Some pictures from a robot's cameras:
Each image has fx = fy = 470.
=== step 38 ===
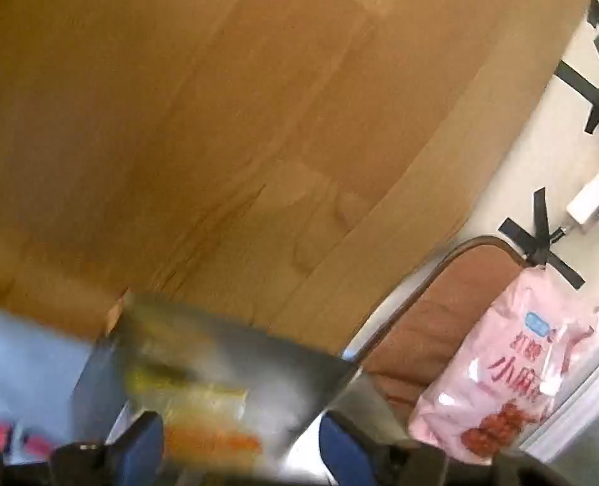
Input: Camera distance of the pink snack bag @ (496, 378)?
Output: 420 millimetres.
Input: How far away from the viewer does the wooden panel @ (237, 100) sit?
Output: 302 millimetres.
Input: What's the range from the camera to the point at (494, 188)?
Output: 431 millimetres.
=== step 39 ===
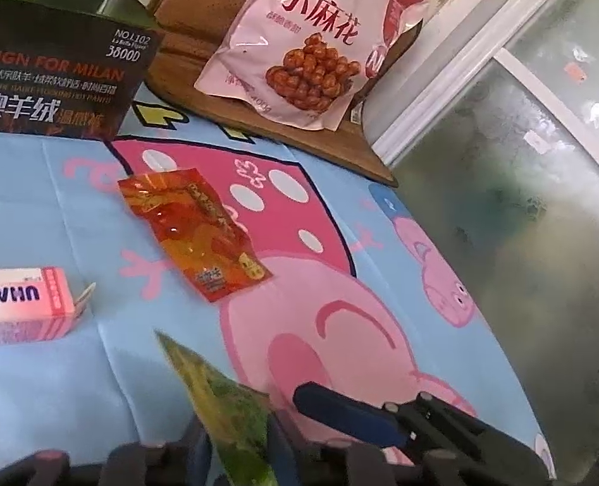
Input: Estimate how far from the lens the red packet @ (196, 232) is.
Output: 256 millimetres.
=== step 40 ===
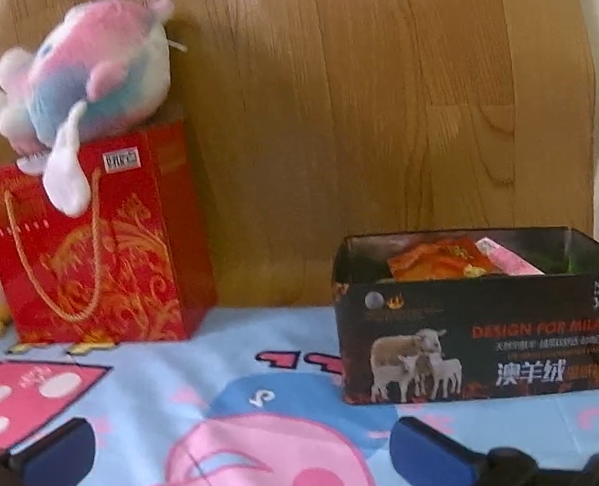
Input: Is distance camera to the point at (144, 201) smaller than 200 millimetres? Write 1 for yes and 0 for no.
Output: 0
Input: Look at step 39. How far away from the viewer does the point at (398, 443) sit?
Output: 204 millimetres.
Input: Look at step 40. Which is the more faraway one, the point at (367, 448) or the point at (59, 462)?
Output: The point at (367, 448).
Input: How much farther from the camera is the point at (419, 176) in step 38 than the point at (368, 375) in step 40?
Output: 86 millimetres.
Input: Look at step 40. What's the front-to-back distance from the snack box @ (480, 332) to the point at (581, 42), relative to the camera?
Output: 97 millimetres.
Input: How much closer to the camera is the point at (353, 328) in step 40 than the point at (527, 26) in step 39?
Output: 284 millimetres.
